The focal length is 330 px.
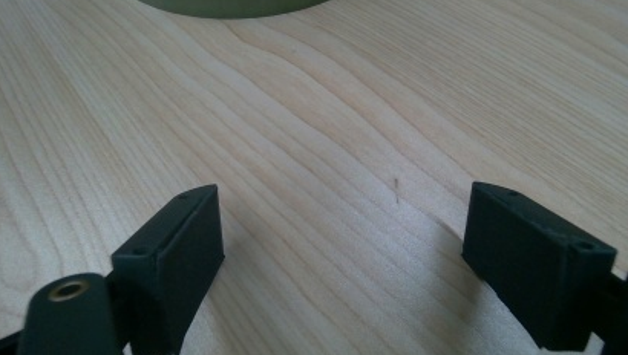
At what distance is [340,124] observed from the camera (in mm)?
128

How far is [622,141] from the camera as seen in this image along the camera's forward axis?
0.12 m

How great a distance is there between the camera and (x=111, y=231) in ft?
0.35

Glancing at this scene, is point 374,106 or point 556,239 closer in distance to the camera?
point 556,239

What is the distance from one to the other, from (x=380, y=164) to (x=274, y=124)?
0.04 metres

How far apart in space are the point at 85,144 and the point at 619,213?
0.19 metres

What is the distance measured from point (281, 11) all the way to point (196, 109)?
0.218ft

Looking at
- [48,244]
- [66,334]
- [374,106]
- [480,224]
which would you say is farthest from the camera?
[374,106]

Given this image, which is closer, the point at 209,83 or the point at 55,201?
the point at 55,201

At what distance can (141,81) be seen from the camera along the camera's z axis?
0.456ft

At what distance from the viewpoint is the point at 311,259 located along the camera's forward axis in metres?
0.10

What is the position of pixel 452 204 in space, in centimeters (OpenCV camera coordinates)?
(4.7, 0.9, 11.1)

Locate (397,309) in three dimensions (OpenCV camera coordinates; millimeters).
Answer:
(24, 38, 95)

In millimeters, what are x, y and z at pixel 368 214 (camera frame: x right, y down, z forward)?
(18, 12, 110)

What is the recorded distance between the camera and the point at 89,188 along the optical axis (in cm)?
11.5

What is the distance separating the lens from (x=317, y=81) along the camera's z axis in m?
0.14

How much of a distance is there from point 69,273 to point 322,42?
0.13 meters

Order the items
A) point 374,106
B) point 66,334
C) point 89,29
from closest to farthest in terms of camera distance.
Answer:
point 66,334 < point 374,106 < point 89,29

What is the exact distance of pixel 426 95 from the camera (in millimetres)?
135

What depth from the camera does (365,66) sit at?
5.62 inches

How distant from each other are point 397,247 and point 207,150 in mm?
75

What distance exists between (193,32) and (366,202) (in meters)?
0.11
